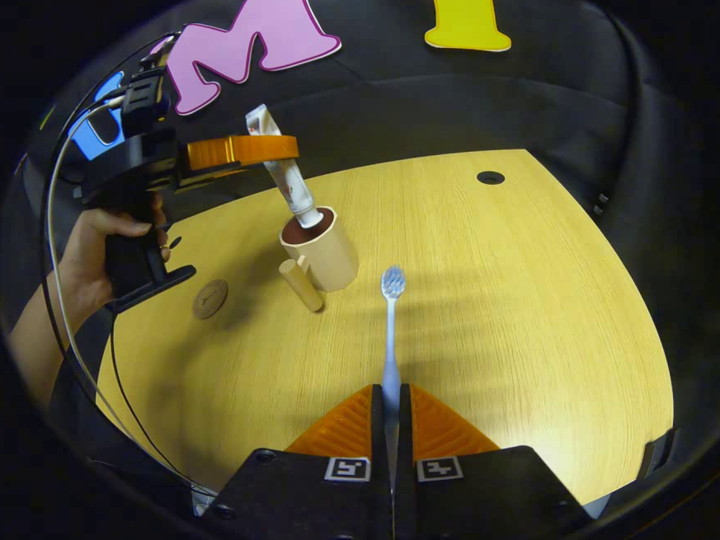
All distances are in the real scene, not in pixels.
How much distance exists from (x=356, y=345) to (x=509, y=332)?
6.72 inches

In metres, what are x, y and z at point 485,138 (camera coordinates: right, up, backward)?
(0.266, 0.330, -0.468)

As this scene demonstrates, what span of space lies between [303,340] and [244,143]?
25.9 centimetres

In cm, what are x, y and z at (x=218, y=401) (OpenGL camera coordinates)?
(-20.2, -20.2, -28.6)

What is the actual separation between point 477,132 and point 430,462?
60.9 cm

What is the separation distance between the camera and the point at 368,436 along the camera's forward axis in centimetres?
8.3

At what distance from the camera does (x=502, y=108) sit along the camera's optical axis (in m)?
0.384

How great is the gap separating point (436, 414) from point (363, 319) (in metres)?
0.220

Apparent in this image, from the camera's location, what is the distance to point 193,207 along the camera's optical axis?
703 mm

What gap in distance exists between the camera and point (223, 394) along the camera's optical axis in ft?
0.957

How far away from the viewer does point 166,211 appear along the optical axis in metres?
0.705

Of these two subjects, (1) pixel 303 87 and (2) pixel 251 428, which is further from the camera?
(1) pixel 303 87

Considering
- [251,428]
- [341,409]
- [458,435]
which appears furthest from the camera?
[251,428]

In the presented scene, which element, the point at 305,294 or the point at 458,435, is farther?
the point at 305,294

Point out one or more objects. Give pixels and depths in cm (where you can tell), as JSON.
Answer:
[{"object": "toothbrush", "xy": [391, 329]}, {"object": "cup", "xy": [325, 255], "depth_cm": 31.5}, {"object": "coaster", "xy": [210, 298], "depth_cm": 43.4}, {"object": "table", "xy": [536, 295], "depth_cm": 25.8}]

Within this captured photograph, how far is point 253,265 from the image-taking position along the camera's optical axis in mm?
462

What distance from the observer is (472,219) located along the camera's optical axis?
374mm

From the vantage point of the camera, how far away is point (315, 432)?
0.286 feet
